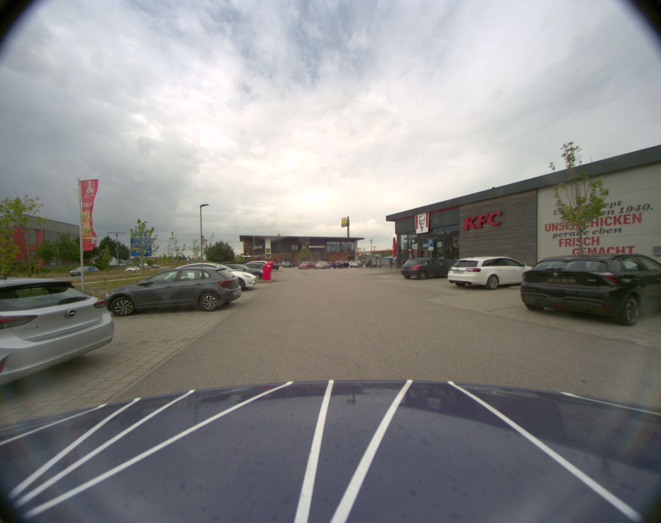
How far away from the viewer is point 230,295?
25.2ft

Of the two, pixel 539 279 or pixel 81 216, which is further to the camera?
pixel 81 216

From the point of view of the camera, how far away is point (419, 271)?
50.6ft

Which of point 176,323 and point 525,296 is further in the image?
point 176,323

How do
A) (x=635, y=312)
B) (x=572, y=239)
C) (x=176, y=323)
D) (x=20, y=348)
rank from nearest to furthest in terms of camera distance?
(x=20, y=348)
(x=635, y=312)
(x=176, y=323)
(x=572, y=239)

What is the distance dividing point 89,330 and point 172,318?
4.08 m

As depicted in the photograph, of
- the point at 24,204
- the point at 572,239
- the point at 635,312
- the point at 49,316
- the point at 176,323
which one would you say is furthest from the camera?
the point at 572,239

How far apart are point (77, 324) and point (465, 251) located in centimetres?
2130

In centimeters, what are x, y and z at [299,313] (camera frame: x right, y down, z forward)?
(-101, 158, 735)

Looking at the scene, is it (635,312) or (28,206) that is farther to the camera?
(28,206)

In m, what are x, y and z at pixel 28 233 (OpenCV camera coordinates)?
(-12.81, -1.27, 9.79)

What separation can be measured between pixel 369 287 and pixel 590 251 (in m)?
11.6

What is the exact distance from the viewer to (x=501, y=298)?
8.81 meters

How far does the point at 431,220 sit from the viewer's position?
22.1 meters

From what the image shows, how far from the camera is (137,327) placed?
640 centimetres

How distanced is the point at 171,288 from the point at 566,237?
1911cm

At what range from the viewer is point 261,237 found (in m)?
71.2

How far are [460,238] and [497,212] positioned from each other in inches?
130

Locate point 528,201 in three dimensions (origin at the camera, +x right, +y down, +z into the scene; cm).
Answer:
(1234, -394, 1457)

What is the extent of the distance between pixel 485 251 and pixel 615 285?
13.8m

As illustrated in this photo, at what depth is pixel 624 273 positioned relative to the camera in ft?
17.6

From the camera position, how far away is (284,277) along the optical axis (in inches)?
919

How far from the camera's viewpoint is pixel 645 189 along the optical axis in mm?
10377
